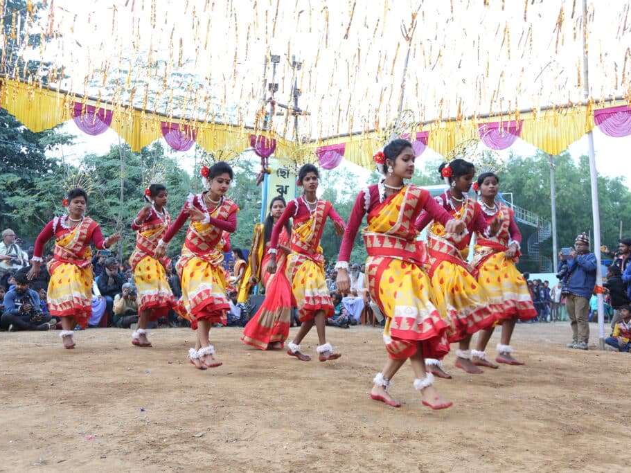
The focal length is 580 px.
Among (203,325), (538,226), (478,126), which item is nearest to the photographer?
(203,325)

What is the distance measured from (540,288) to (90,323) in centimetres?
1375

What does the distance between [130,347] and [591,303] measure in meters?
15.2

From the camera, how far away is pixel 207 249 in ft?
18.2

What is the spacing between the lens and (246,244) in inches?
1177

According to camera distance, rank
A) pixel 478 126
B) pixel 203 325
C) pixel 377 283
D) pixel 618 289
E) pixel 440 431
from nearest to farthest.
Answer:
pixel 440 431
pixel 377 283
pixel 203 325
pixel 618 289
pixel 478 126

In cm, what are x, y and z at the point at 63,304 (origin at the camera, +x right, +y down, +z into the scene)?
(-278, 75, 637)

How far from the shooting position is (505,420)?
364cm

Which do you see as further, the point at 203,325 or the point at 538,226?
the point at 538,226

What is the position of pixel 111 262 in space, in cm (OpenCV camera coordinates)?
(-394, 51, 1113)

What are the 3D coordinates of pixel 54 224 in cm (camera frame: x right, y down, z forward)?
(-298, -13, 657)

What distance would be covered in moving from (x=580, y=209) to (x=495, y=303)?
37.7 meters

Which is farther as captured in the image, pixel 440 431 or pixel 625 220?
pixel 625 220

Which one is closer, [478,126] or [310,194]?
[310,194]

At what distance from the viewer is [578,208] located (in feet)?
130

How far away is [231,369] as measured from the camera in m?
5.33

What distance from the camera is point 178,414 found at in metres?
3.53

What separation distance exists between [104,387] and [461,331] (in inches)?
121

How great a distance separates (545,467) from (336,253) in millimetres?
35898

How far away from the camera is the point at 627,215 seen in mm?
41111

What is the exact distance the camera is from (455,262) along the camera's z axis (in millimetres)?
5373

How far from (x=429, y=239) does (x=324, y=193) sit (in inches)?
1532

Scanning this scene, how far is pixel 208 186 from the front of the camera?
5.58 meters
